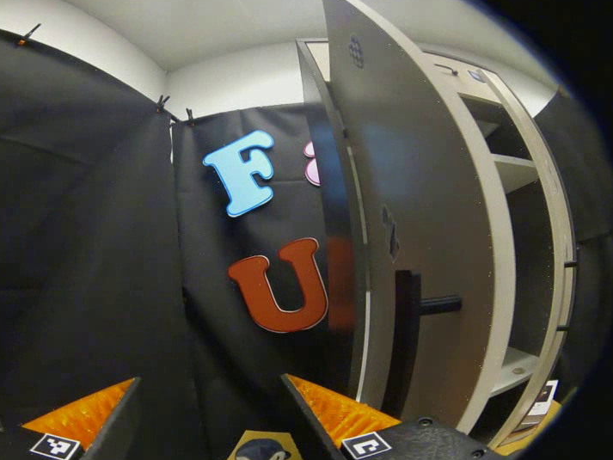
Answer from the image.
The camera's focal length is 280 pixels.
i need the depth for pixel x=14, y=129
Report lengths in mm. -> The depth is 291 mm.
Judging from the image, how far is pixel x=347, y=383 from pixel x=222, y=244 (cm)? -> My estimate is 73.2 cm.
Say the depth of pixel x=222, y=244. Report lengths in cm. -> I'd say 94.2 cm.
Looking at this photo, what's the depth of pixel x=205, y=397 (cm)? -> Estimated at 85.1 cm.
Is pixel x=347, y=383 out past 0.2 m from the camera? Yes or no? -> Yes
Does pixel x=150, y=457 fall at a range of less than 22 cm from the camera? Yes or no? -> No
